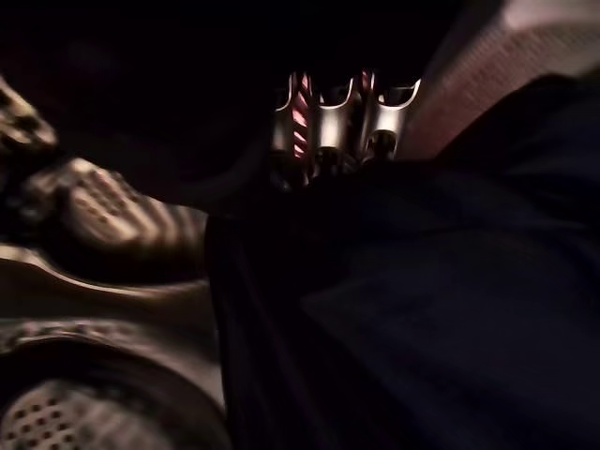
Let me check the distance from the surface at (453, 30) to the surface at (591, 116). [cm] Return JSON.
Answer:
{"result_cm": 4.7}
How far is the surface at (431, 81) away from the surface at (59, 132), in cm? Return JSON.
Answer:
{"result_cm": 9.4}
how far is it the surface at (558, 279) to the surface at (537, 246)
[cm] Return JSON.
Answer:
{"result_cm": 0.9}
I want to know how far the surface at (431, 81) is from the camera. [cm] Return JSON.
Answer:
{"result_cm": 7.5}
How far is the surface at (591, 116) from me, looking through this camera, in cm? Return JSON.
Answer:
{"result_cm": 7.8}
